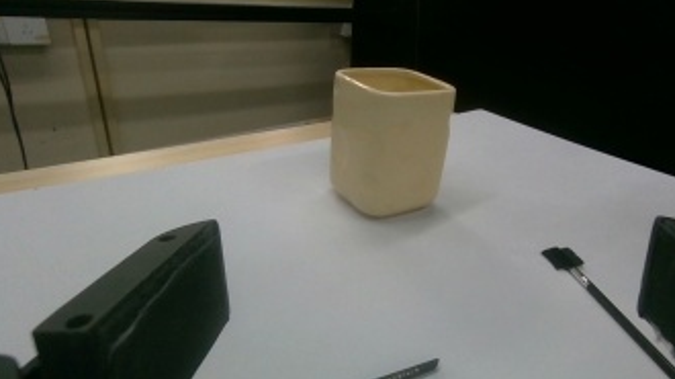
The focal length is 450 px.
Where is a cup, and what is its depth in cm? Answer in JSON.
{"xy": [393, 103], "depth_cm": 33.0}
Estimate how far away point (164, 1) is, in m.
1.07
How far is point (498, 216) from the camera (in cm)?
41.2
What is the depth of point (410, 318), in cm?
27.8
